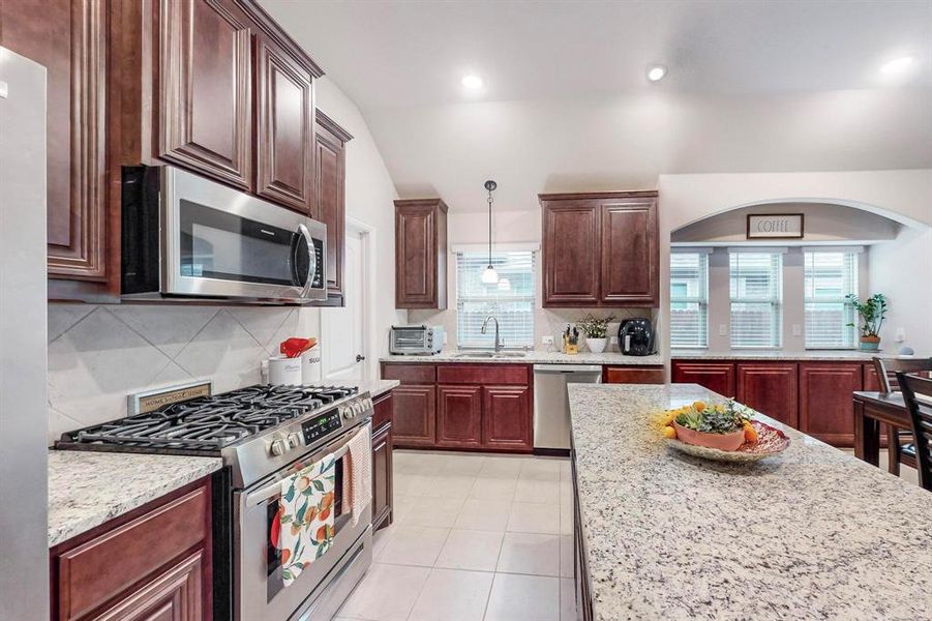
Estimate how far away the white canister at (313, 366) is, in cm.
276.6
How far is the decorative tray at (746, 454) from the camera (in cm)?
128.9
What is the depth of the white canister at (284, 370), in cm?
235.5
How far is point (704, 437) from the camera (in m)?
1.289
